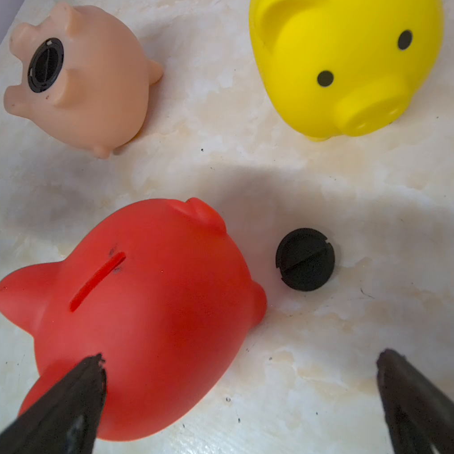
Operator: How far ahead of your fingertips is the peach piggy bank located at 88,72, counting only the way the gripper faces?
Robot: The peach piggy bank located at 88,72: 7.4 in.
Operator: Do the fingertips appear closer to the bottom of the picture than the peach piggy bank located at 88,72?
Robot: Yep.
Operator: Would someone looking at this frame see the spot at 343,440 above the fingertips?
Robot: Nope.
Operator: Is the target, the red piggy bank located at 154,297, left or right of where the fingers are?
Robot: The answer is left.
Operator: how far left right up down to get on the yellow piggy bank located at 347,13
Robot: Just 1.9 in to the right and 3.9 in up.
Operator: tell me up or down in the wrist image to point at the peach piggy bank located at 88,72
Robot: In the picture, up.
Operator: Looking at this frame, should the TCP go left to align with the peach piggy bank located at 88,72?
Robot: yep
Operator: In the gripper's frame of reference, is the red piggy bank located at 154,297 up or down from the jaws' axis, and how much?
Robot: Nudge it 0.1 in up.
